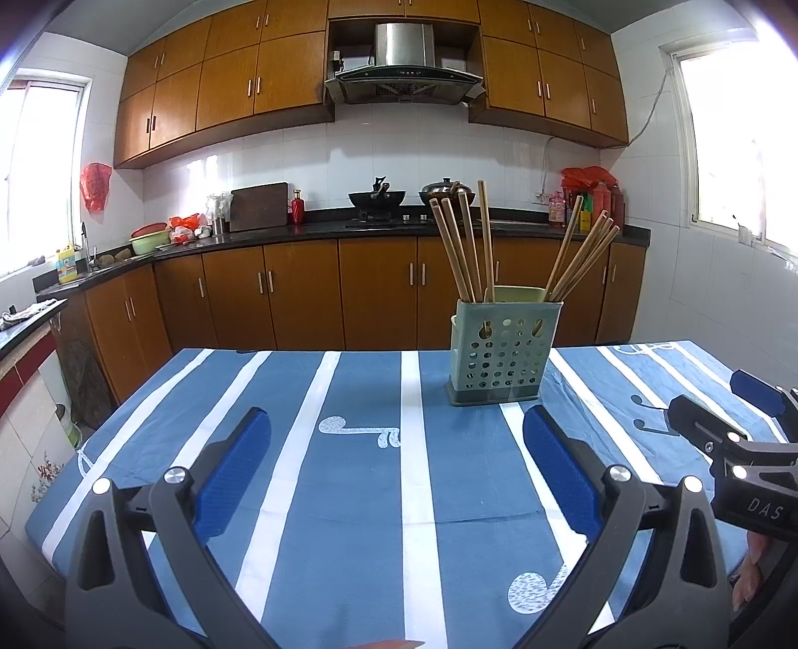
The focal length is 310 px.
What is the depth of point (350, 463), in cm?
29.3
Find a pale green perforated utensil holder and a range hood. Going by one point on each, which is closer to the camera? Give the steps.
Pale green perforated utensil holder: pixel (502, 341), depth: about 35.0 cm
Range hood: pixel (405, 73), depth: about 118.8 cm
Compare the depths: 35.0 < 118.8
Closer: pale green perforated utensil holder
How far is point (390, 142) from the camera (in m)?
1.715
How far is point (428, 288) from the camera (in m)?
1.508
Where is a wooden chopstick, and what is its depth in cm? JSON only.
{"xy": [433, 203], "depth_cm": 25.9}
